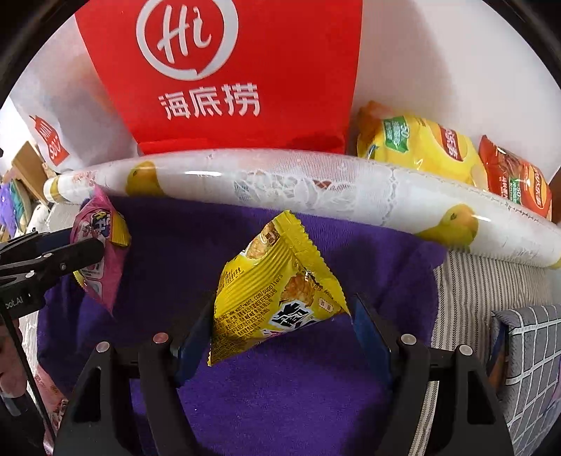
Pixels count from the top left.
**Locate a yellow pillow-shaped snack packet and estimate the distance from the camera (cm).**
(277, 295), 8.3 centimeters

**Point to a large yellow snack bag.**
(417, 151)

